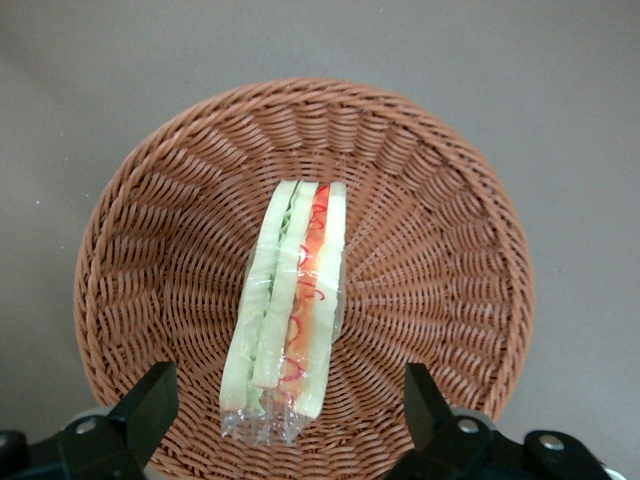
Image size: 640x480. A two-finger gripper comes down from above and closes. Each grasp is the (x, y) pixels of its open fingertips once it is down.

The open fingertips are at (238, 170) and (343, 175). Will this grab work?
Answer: No

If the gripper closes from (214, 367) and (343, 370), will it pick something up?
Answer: Yes

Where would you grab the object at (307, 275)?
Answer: [[205, 313], [361, 351]]

